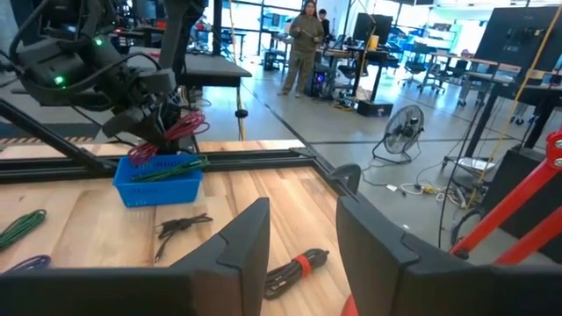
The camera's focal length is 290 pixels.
Straight-line range from the fingertips to the red strap at <301, 259>: 13.6 in.
